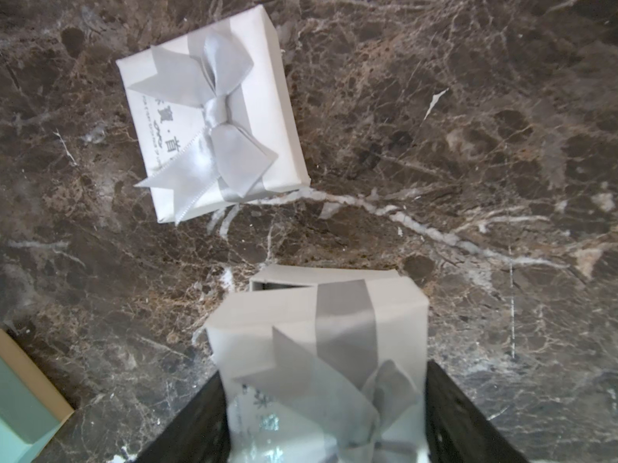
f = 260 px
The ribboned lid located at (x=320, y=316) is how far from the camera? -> I'd say 8.4cm.
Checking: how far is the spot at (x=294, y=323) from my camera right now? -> Its depth is about 8.3cm.
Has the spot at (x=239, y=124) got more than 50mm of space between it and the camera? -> yes
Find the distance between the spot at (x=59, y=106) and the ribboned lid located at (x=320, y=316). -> ~21.4cm
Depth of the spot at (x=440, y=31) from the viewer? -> Its depth is about 13.0cm.
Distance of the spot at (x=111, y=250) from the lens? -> Maybe 17.9cm.
